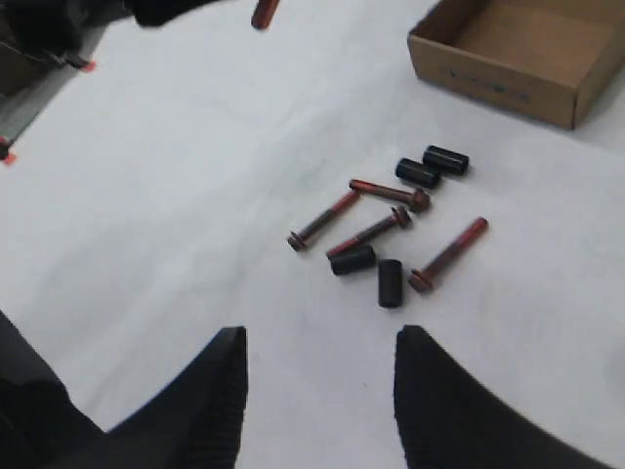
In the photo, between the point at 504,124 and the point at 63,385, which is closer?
the point at 504,124

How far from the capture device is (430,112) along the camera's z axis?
42.3cm

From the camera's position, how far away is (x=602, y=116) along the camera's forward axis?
0.361m

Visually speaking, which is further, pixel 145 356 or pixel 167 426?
pixel 145 356

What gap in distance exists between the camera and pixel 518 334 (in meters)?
0.317

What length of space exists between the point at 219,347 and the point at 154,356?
34.6 cm

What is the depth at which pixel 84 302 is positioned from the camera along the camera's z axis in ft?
1.575

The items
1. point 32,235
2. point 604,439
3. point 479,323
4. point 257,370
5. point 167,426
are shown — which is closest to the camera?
point 167,426

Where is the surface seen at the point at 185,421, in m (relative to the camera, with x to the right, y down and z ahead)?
(-0.021, 0.033, 0.078)

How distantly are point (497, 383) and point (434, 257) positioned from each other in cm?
9.7

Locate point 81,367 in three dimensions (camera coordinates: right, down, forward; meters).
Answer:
(-0.216, 0.139, 0.443)

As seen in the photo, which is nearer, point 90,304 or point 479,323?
point 479,323

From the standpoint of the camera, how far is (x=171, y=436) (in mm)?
73

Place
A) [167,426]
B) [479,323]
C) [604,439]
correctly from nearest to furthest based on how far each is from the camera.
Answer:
[167,426], [604,439], [479,323]

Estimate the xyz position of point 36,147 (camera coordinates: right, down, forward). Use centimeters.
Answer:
(-37.7, -9.1, 64.9)

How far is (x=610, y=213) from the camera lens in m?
0.328

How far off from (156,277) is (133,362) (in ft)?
0.254

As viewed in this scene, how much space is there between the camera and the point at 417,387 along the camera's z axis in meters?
0.097

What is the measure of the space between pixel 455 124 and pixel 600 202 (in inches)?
5.00

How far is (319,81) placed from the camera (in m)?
0.495

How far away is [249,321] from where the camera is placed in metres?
0.399

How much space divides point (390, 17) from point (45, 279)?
1.495 feet

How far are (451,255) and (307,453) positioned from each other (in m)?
0.172
